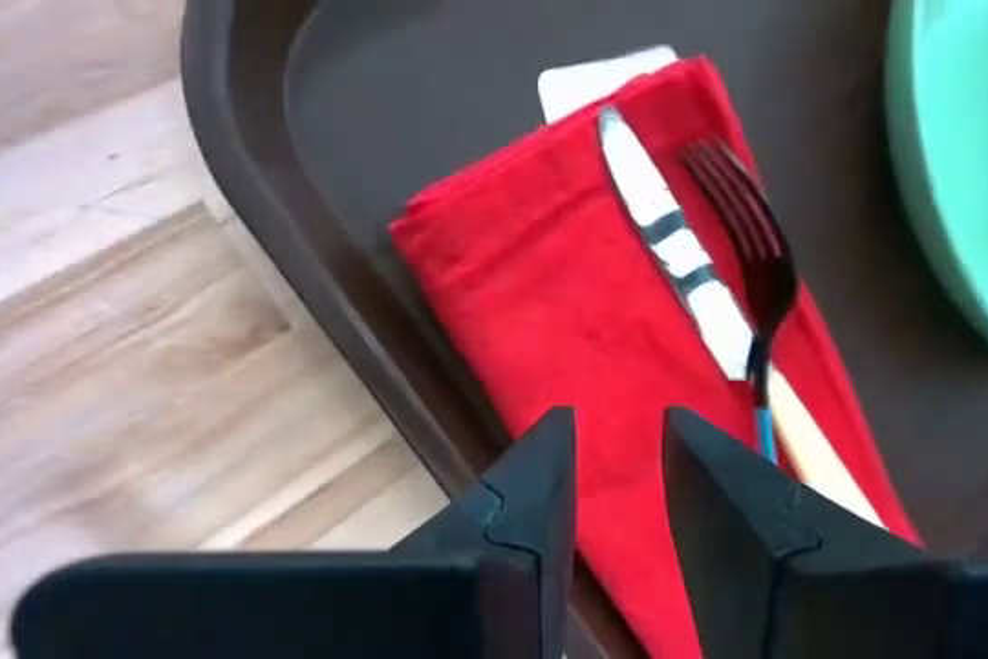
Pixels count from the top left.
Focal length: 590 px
[request] Could the gripper sweep through the whole left half of the photo and hit the silver knife at column 659, row 216?
[reply] no
[request] Which is nearer to bumping into the top border of the picture: the silver knife at column 659, row 216 or the white card at column 577, row 83?
[reply] the white card
